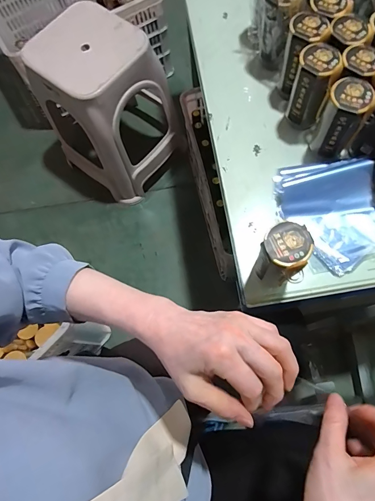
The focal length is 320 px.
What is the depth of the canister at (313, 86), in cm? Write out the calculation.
Endpoints: (326, 43), (304, 129)
Actual size ~ 16.2 cm
Size in the image = sqrt((326 - 304)**2 + (129 - 43)**2) = 89 px
Distance = focal length * actual size / size in the image = 320 * 16.2 / 89 = 58.2 cm
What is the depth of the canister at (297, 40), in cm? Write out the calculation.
Endpoints: (327, 18), (280, 93)
Actual size ~ 16.6 cm
Size in the image = sqrt((327 - 280)**2 + (93 - 18)**2) = 89 px
Distance = focal length * actual size / size in the image = 320 * 16.6 / 89 = 59.7 cm
